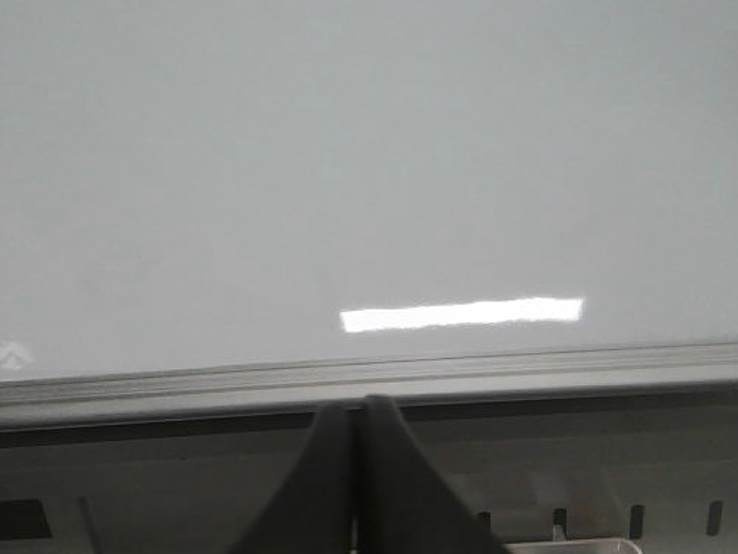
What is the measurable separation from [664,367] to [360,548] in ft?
0.779

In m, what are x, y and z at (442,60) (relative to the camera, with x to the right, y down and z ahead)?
(0.033, -0.096, 0.318)

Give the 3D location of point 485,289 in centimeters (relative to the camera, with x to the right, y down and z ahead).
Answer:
(5.0, 0.5, 31.0)

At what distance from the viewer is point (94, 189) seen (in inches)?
12.76

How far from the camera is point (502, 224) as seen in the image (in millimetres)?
311

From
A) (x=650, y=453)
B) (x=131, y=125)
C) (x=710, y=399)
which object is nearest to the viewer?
(x=710, y=399)

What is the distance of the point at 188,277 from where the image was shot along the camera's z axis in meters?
0.318

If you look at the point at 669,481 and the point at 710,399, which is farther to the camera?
the point at 669,481

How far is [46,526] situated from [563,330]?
290 mm

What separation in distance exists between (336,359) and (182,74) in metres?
0.148

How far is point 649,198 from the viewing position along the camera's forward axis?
0.308 m

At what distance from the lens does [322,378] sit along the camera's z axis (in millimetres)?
309

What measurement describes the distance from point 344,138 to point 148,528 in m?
0.235

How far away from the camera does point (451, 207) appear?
313mm

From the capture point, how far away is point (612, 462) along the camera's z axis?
36.6cm

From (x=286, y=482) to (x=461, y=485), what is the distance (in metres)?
0.307

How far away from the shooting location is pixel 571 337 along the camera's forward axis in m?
0.306

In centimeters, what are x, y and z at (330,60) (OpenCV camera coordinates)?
(-1.8, -9.8, 32.2)

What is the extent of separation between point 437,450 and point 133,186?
188mm

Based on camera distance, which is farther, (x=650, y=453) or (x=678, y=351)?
(x=650, y=453)

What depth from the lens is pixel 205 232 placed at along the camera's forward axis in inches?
12.56

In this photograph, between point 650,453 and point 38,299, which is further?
point 650,453

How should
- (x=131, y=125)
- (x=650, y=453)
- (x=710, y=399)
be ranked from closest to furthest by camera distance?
(x=710, y=399)
(x=131, y=125)
(x=650, y=453)
